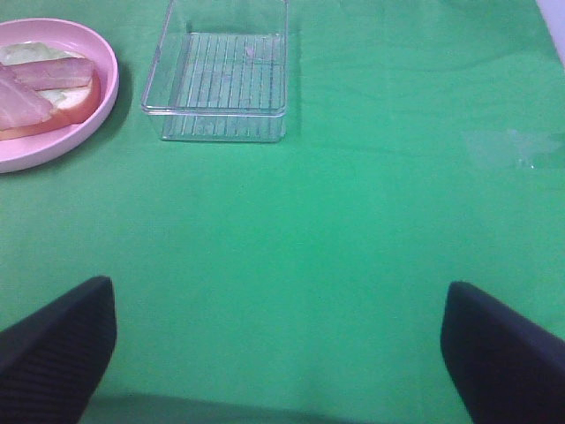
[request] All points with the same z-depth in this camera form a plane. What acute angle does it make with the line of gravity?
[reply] about 57°
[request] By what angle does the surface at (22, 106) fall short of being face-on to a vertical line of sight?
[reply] about 8°
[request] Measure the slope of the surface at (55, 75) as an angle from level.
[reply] about 6°
